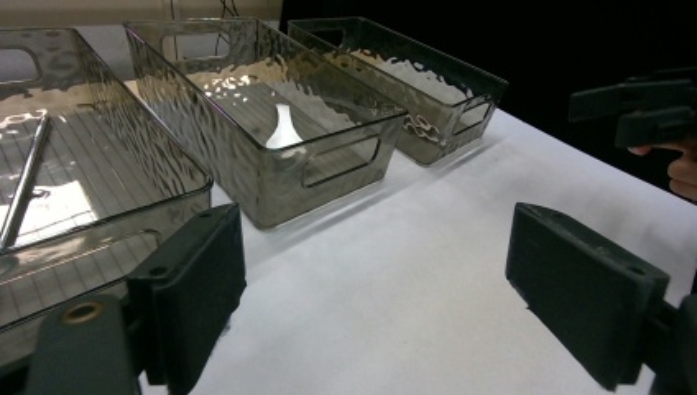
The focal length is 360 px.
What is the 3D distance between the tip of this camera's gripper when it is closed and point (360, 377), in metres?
0.14

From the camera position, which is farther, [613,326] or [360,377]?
[360,377]

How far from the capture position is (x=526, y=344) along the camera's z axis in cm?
25.1

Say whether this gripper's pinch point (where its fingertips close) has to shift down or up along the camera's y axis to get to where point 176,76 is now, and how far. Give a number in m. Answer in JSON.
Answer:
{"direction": "up", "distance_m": 0.109}

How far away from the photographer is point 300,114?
0.43 meters

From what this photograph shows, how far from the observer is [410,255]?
0.963ft

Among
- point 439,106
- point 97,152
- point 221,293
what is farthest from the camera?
point 439,106

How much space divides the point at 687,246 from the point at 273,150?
0.46 meters

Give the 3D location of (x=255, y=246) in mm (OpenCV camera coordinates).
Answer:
(-70, 36, 268)

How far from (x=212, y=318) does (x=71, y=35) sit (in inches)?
14.38

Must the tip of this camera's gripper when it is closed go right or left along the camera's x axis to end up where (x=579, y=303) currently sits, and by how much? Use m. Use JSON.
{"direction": "right", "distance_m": 0.037}

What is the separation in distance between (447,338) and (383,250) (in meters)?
0.08

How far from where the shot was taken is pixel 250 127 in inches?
15.27

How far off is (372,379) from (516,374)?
0.10m

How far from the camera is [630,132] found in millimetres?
241

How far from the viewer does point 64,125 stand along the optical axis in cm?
32.7

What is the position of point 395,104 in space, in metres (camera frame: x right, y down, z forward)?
(0.043, -0.086, 0.329)

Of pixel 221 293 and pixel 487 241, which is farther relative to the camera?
pixel 487 241

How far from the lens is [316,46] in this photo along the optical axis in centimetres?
44.8

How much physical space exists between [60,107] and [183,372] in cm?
38.9

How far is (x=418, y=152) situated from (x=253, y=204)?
8.08 inches

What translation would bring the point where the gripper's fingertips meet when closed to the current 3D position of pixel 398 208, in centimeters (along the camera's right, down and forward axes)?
(3.8, 0.2, 22.4)

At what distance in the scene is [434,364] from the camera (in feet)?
0.74

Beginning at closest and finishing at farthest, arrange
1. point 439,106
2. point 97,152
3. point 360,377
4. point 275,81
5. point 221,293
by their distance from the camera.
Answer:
point 221,293, point 360,377, point 97,152, point 439,106, point 275,81

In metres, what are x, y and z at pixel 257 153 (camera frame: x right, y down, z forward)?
(-0.061, -0.029, 0.237)

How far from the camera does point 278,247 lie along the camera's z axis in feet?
0.89

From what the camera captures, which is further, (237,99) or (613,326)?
(237,99)
